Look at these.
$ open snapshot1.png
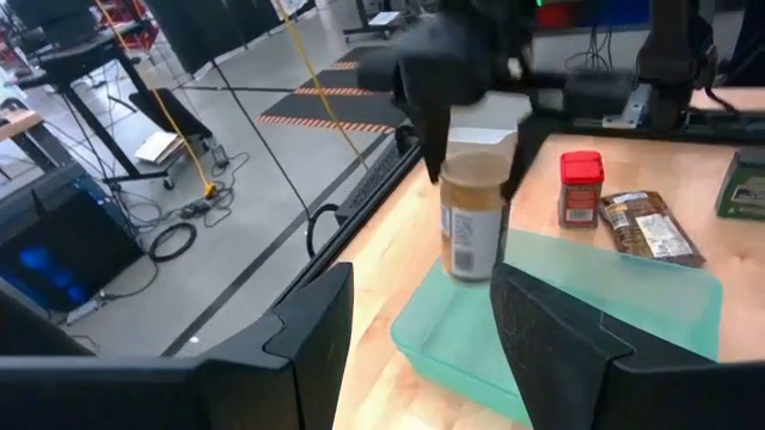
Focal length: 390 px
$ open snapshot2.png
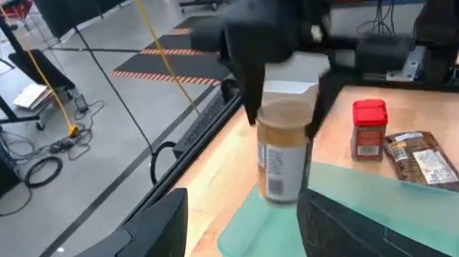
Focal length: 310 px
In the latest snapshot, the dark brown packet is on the right.
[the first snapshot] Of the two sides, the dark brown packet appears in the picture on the right.
